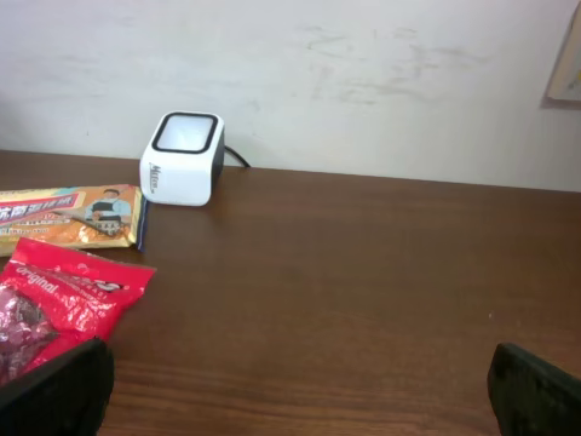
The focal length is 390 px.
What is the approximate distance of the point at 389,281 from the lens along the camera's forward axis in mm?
394

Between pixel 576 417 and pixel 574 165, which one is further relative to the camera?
pixel 574 165

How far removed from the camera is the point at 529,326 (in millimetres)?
349

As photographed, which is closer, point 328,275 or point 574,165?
point 328,275

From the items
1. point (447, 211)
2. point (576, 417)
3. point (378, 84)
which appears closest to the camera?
point (576, 417)

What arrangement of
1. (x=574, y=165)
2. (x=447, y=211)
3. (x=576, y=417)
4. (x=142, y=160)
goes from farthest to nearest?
(x=574, y=165) > (x=447, y=211) > (x=142, y=160) > (x=576, y=417)

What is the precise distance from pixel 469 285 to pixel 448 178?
0.29 meters

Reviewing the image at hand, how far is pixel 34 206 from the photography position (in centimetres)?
42.4

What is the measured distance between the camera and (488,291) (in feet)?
1.27

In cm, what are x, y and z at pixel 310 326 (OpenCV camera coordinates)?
(1.7, 9.2, 33.5)

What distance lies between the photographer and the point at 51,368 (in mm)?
76

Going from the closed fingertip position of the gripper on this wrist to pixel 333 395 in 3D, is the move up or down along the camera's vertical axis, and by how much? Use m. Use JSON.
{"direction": "down", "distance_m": 0.092}

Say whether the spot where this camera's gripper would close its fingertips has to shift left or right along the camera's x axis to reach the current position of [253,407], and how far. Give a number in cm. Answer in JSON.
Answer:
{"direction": "left", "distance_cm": 2.7}

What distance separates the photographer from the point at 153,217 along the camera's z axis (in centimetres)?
48.2

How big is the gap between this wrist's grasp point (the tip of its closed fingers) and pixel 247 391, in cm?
20.5

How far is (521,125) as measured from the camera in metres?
0.59

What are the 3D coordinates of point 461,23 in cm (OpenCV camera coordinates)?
(23.5, -26.7, 52.9)

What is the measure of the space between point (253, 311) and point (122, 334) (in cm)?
10.7

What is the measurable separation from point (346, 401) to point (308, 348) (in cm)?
5.4

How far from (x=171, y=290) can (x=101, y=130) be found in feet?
1.27

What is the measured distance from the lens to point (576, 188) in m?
0.64

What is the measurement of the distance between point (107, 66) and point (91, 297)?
420mm

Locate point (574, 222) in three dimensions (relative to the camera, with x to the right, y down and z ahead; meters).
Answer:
(0.392, 0.006, 0.529)

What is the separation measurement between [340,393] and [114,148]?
0.54m

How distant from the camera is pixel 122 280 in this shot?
12.45 inches

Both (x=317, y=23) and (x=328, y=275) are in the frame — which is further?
(x=317, y=23)

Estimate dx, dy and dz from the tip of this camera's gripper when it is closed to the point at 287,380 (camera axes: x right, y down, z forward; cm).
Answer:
(-0.4, 8.4, 19.2)
